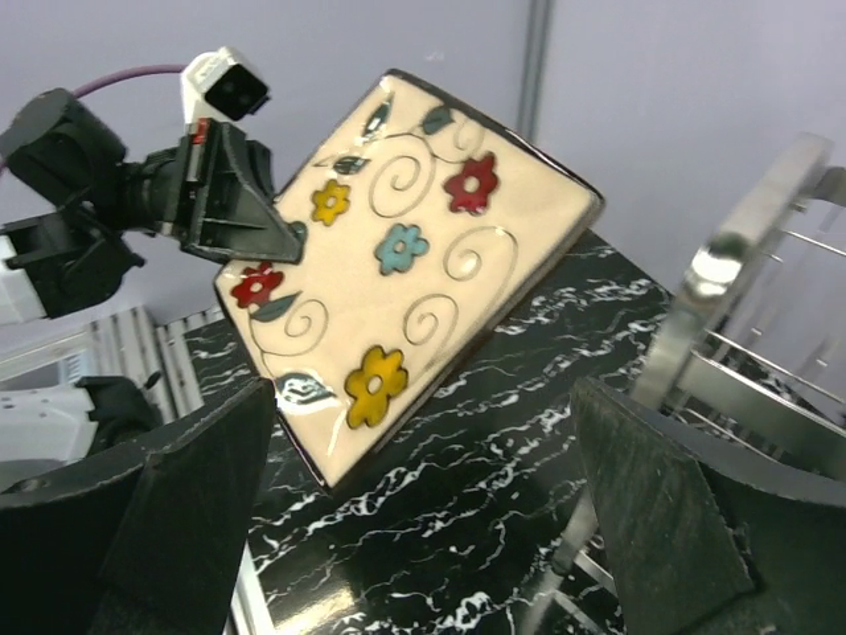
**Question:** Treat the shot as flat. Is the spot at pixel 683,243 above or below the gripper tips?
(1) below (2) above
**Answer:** (2)

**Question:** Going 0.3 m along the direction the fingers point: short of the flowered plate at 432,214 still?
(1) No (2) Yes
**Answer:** (1)

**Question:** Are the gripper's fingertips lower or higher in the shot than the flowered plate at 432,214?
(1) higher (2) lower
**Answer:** (2)

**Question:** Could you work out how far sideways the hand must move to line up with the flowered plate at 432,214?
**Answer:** right 0.005 m

